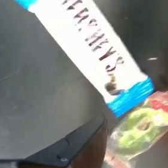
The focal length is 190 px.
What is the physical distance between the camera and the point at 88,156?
0.241 feet

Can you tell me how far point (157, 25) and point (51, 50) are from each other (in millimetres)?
66

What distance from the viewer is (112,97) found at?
4.95 inches

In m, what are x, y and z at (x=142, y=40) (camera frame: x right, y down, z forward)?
(0.035, -0.026, 0.113)

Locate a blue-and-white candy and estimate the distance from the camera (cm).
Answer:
(86,40), 11.7 cm

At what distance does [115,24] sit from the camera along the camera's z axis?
0.369 ft

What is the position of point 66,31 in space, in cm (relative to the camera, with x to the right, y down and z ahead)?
(-0.9, -3.0, 11.6)

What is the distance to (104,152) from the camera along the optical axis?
0.096 m

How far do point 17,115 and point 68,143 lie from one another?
0.092 m

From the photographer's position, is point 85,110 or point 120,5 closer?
point 120,5

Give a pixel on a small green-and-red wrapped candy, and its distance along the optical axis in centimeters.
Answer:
(142, 126), 12.4 centimeters

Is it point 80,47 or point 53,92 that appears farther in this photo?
point 53,92

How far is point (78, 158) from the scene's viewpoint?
0.065m

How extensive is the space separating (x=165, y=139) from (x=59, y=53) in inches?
3.90

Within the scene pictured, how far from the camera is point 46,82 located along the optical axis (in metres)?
0.137

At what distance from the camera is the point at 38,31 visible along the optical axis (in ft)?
0.405

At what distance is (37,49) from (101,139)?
0.071 meters

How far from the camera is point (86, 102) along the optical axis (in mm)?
138

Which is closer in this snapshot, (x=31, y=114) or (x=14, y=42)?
(x=14, y=42)
